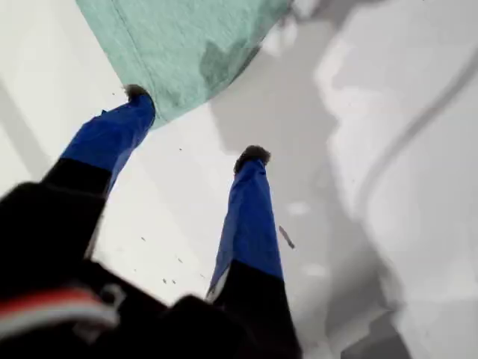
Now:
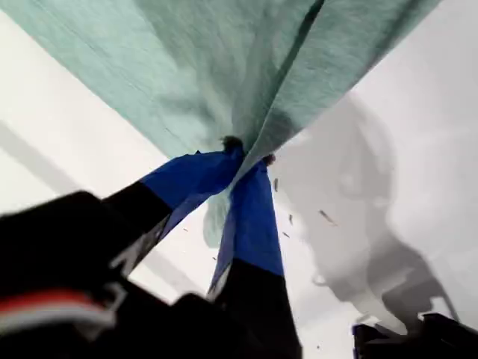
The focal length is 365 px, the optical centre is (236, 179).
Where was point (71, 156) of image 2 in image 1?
[49, 131]
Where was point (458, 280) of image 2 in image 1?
[424, 339]
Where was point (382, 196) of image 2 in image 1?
[349, 215]
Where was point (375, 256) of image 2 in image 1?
[335, 293]
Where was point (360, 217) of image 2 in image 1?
[323, 239]
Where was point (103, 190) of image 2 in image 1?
hidden
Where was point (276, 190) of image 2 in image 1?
hidden
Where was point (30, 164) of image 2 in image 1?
[10, 136]
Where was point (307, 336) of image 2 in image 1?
out of view
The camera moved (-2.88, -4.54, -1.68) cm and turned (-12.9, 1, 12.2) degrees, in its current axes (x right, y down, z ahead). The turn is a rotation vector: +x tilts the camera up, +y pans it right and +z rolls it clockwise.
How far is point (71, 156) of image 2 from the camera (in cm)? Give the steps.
Same point in image 1: (49, 131)
Lens distortion: small
Corrected for the turn = (49, 131) rotated by (12.9, -1, -12.2) degrees = (17, 88)
Disparity in y = 88 - 156 = -68 px
Pixels from centre = 88 - 179 = -91 px
Depth = (focal length * move down - pixels from centre * move ahead) / disparity = (365 * (-4.54) - (-91) * (-1.68)) / (-68) = (-1657.1 - 152.88) / (-68) = -1809.98 / (-68) = 26.6 cm
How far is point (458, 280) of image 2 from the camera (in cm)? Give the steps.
Same point in image 1: (424, 339)
Lens distortion: small
Corrected for the turn = (424, 339) rotated by (12.9, -1, -12.2) degrees = (425, 209)
Disparity in y = 209 - 280 = -71 px
Pixels from centre = 209 - 179 = 30 px
Depth = (focal length * move down - pixels from centre * move ahead) / disparity = (365 * (-4.54) - 30 * (-1.68)) / (-71) = (-1657.1 - (-50.4)) / (-71) = -1606.7 / (-71) = 22.6 cm
